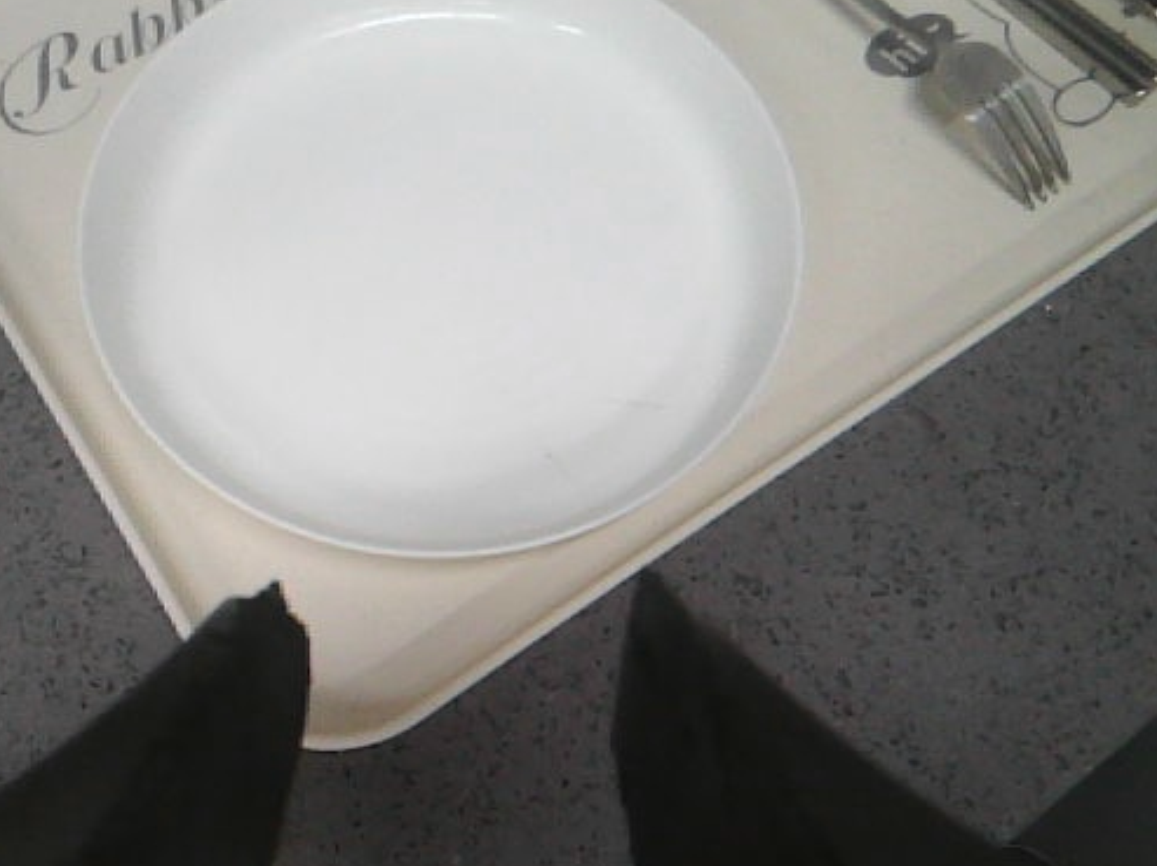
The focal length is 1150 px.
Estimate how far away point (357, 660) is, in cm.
26.8
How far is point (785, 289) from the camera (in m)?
0.297
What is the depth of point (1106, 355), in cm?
30.3
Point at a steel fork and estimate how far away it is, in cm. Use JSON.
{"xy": [977, 88], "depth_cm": 33.0}
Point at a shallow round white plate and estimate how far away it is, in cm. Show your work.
Location: (444, 228)
Edge pixels: (80, 248), (799, 248)
Apparent size = 799 − 80 = 719 px
Physical size ≈ 18.5 cm
Distance = focal length × physical size ÷ apparent size = 1150 × 18.5 ÷ 719 = 29.6 cm
